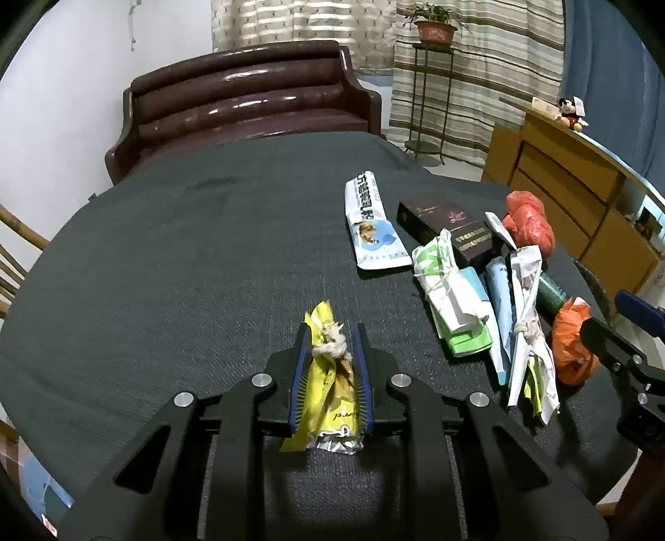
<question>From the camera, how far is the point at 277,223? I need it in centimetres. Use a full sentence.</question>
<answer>The point at 277,223 is at a depth of 22.9cm.</answer>
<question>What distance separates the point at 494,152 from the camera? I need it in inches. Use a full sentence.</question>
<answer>The camera sees the point at 494,152 at a depth of 51.5in.</answer>
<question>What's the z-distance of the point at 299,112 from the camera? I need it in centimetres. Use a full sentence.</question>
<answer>Relative to the camera, the point at 299,112 sits at a depth of 164.6cm.</answer>
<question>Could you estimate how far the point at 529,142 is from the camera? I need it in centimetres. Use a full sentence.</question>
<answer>From where the picture was taken, the point at 529,142 is about 94.9cm away.</answer>
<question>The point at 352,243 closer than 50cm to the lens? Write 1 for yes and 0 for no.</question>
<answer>1</answer>
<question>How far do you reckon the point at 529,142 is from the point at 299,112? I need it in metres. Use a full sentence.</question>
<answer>The 3D distance between the point at 529,142 and the point at 299,112 comes to 1.551m.</answer>
